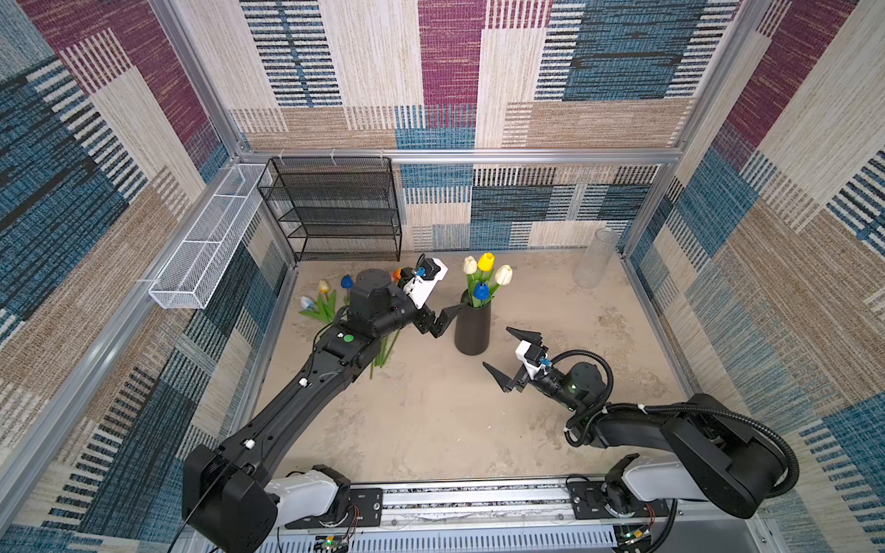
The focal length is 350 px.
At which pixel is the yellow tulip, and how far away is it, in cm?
(486, 261), 78.9 cm
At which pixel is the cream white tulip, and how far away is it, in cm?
(504, 275), 76.0 cm
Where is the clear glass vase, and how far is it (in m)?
(593, 263), 1.060 m
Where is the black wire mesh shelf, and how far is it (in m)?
(331, 208), 1.128 m
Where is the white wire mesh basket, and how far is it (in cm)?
(187, 282), 70.5 cm
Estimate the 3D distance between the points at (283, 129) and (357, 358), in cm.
70.7
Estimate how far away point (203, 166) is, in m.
0.837
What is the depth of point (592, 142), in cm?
98.5
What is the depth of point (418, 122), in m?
0.920
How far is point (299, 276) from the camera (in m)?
1.185
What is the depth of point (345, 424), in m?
0.861
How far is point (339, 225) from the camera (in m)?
1.178
